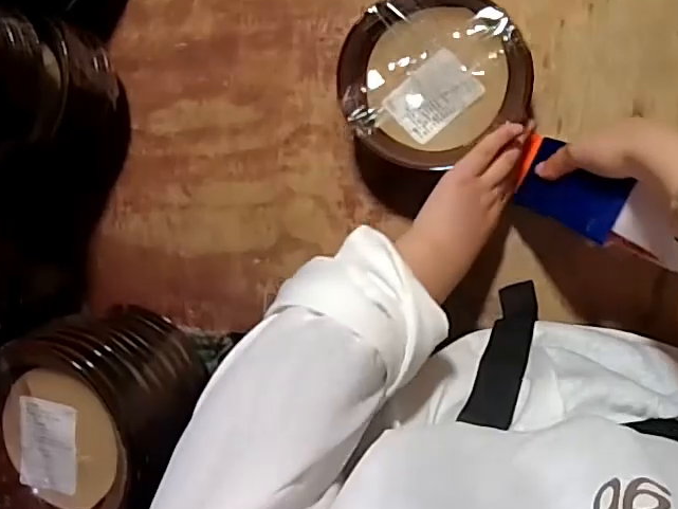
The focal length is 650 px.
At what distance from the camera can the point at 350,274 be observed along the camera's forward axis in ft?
1.230

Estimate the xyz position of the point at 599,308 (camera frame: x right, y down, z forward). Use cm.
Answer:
(22.9, 4.6, 54.1)

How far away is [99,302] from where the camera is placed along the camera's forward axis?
0.630 metres

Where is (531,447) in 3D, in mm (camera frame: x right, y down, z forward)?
(90, 92, 290)

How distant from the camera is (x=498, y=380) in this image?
0.410 metres

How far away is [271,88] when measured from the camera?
0.573 meters

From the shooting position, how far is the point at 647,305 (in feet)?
1.748

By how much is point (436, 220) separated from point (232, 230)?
22.3cm

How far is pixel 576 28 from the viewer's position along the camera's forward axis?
52.2cm

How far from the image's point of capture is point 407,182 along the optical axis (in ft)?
1.822

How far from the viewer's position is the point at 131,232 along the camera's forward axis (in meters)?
0.605

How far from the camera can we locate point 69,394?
433 millimetres

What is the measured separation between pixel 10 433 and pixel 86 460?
67 millimetres

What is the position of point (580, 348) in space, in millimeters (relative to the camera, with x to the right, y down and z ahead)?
(178, 69, 453)
